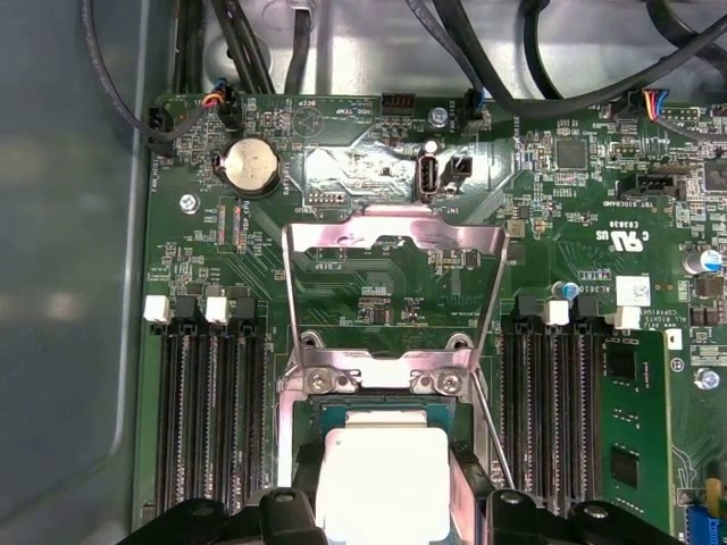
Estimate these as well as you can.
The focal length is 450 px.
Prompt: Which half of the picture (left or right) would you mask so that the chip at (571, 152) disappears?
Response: right

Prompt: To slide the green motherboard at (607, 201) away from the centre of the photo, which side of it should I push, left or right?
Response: left

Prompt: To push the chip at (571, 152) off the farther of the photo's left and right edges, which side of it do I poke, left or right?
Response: right

